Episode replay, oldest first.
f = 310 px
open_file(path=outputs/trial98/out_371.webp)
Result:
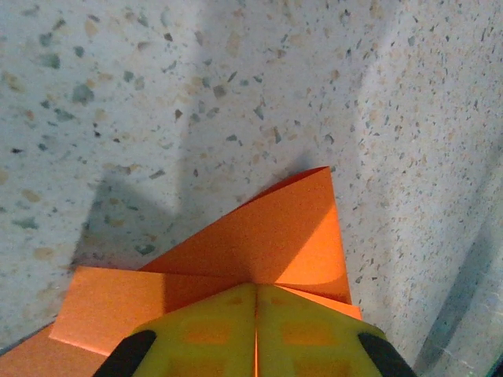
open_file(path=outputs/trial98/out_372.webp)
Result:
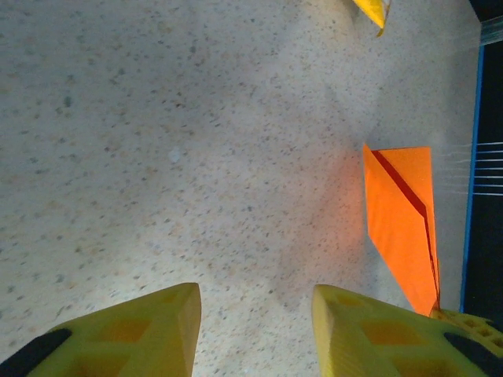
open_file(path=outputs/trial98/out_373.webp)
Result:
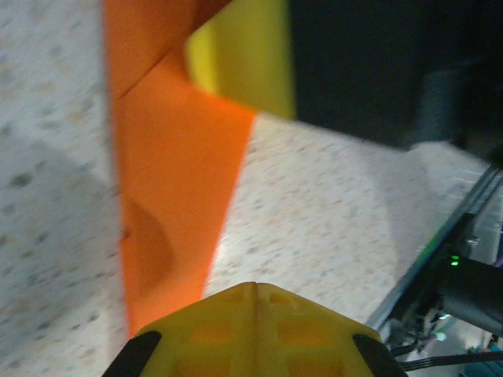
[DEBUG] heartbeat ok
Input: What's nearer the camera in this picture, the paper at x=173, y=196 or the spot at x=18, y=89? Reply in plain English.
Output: The paper at x=173, y=196 and the spot at x=18, y=89 differ in depth, and the closer of them is the spot at x=18, y=89.
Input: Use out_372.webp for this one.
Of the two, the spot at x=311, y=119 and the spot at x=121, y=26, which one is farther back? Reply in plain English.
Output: Of the two, the spot at x=311, y=119 and the spot at x=121, y=26, the farther is the spot at x=311, y=119.
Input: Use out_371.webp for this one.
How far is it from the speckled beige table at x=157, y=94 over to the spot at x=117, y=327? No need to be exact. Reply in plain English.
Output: Measured point to point, the speckled beige table at x=157, y=94 and the spot at x=117, y=327 are 5 cm apart.
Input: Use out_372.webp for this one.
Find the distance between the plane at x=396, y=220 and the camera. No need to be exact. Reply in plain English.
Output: Looking through the camera, the plane at x=396, y=220 is about 29 cm away.
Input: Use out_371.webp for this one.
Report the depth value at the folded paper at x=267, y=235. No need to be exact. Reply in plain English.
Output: Relative to the camera, the folded paper at x=267, y=235 sits at a depth of 9 cm.
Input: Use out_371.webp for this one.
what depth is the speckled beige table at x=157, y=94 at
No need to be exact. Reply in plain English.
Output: The distance from the camera to the speckled beige table at x=157, y=94 is 6 cm.
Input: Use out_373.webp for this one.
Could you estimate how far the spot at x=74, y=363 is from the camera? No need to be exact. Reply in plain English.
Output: From the lens, the spot at x=74, y=363 is about 9 cm away.
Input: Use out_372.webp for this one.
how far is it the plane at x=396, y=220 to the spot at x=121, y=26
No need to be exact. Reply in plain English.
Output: The vector from the plane at x=396, y=220 to the spot at x=121, y=26 has a length of 27 cm.
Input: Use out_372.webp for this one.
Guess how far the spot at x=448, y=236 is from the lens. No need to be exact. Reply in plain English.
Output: In camera coordinates, the spot at x=448, y=236 has a depth of 55 cm.
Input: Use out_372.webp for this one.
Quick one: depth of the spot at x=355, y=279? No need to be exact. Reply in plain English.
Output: From where the picture was taken, the spot at x=355, y=279 is about 34 cm away.
